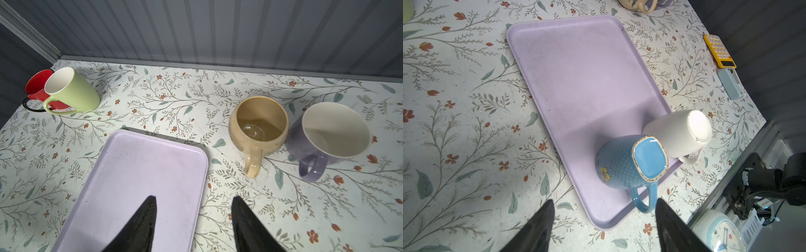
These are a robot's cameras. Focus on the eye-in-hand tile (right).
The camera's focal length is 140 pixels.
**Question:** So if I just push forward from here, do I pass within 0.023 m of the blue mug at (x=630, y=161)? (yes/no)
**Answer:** no

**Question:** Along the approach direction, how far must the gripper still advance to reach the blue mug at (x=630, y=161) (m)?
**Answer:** approximately 0.073 m

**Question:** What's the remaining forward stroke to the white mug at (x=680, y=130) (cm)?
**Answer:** approximately 13.6 cm

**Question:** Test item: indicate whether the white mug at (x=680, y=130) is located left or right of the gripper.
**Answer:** right

